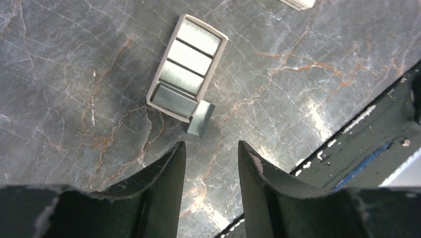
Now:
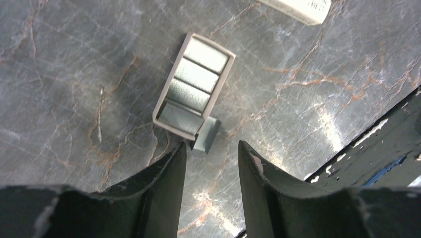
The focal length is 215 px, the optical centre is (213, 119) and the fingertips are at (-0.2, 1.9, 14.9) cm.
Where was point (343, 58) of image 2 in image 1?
[332, 44]
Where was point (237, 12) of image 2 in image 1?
out of view
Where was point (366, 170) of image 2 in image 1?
[356, 155]
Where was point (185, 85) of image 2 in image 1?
[179, 67]
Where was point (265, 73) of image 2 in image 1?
[257, 57]
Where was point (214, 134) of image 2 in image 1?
[208, 118]
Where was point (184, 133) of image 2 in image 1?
[178, 116]
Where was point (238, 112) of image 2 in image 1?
[231, 96]
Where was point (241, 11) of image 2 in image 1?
out of view
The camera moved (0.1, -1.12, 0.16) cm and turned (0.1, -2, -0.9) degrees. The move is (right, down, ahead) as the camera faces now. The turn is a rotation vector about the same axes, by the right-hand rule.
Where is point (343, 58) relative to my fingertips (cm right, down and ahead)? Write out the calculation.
Match in image 1: (332, 44)
Lens distortion: small
With the camera's turn undone = (332, 44) rotated by (-0.1, 2, 0.9) degrees = (343, 45)
Shift in y = 45 − 58 = -13 px
Pixels from centre = 45 − 119 = -74 px
Depth = (focal length × move down − pixels from centre × move ahead) / shift = (215 × (-1.12) − (-74) × 0.16) / (-13) = (-240.8 − (-11.84)) / (-13) = -228.96 / (-13) = 17.6 cm
Right of the camera = (x − centre x) × depth / focal length = (343 − 213) × 17.6 / 215 = 10.6 cm
Down from the camera = (y − centre y) × depth / focal length = (58 − 119) × 17.6 / 215 = -5.0 cm
From the fingertips = (right, down, depth) − fingertips = (10.6, -5.0, 17.6) − (-0.2, 1.9, 14.9) = (10.8, -6.9, 2.7) cm
Is that point where the fingertips would close? no
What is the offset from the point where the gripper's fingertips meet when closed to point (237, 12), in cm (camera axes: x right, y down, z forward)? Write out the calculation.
Match in image 1: out of view, so can't triangulate
Depth ≈ 13.4 cm
Right of the camera = (x − centre x) × depth / focal length = (237 − 213) × 13.4 / 215 = 1.5 cm
Down from the camera = (y − centre y) × depth / focal length = (12 − 119) × 13.4 / 215 = -6.7 cm
From the fingertips = (right, down, depth) − fingertips = (1.5, -6.7, 13.4) − (-0.2, 1.9, 14.9) = (1.7, -8.6, -1.5) cm
Is that point where the fingertips would close? no
